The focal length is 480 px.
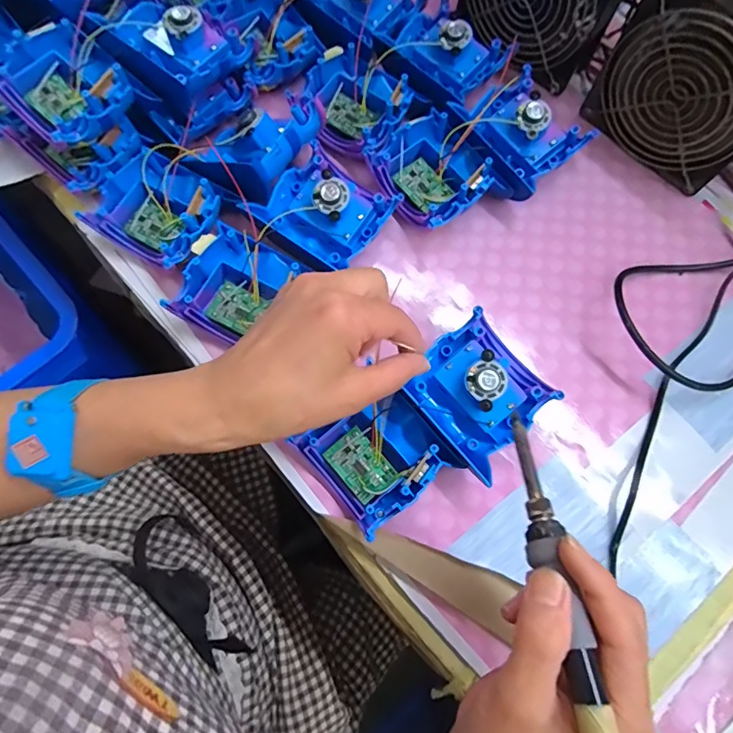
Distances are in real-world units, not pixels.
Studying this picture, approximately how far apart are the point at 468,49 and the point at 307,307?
30.1 cm

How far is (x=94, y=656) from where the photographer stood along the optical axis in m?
0.22

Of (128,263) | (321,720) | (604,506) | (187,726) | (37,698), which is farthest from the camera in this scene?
(321,720)

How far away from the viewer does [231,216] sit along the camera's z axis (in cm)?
37.5

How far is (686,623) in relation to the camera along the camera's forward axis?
308 mm

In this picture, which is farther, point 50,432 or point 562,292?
point 562,292

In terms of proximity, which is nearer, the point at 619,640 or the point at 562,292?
the point at 619,640

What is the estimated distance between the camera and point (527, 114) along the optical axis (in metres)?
0.36

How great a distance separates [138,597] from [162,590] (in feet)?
0.10

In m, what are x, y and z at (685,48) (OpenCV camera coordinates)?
(0.215, -0.214, 0.322)

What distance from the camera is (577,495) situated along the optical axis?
12.87 inches

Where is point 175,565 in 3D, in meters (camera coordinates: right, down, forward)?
(-0.160, 0.166, 0.400)

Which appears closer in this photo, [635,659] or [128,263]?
[635,659]

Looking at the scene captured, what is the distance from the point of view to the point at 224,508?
0.48 meters

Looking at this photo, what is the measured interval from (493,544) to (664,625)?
117mm

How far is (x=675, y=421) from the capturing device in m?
0.34

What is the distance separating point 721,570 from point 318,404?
0.29 meters

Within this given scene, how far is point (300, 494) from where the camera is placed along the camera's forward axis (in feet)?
1.03

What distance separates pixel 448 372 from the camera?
32.3cm

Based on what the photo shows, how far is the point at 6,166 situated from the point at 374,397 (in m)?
0.37

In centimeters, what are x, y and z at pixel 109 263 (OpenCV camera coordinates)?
(-20.0, -8.0, 37.2)

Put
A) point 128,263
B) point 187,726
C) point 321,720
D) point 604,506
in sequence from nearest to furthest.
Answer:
point 187,726 → point 604,506 → point 128,263 → point 321,720

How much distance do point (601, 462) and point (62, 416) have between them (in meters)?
0.33
